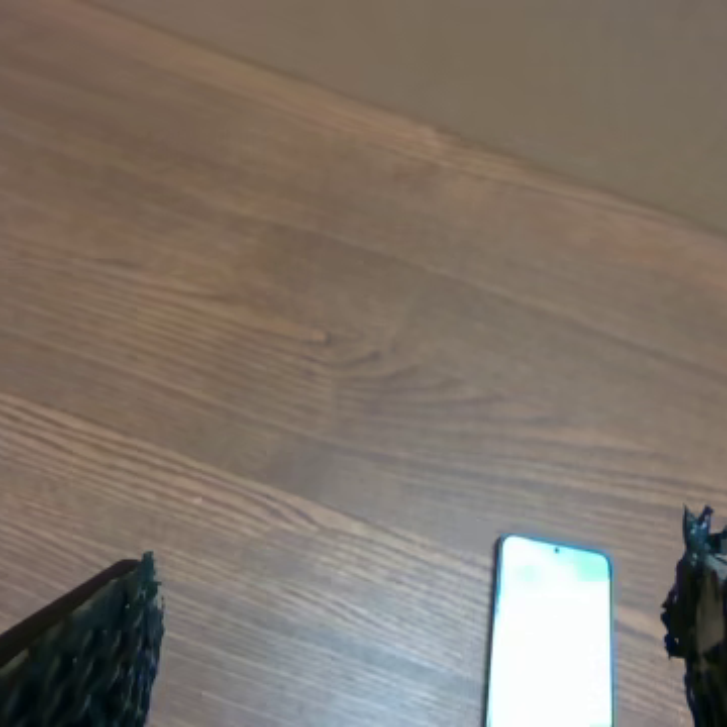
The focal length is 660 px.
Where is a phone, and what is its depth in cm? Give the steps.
Location: (550, 685)
Edge pixels: (493, 631), (612, 631)
Size in pixels = 612 − 493 = 119 px
Actual size ≈ 7.6 cm
Depth = focal length × actual size / size in pixels = 660 × 7.6 / 119 = 42.2 cm
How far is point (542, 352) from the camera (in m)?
0.509
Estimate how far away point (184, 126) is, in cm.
55.5
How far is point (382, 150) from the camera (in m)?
0.587
